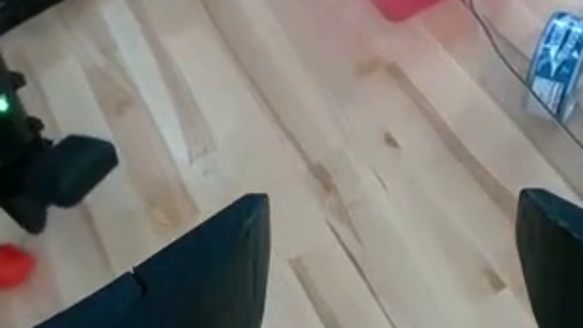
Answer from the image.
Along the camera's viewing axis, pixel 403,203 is 499 mm out.
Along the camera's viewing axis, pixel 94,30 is 670 mm out.
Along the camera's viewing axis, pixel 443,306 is 457 mm out.
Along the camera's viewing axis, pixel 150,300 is 70 mm out.
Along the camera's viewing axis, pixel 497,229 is 469 mm out.
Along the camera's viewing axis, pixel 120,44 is 652 mm out.
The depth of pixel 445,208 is 488 mm.
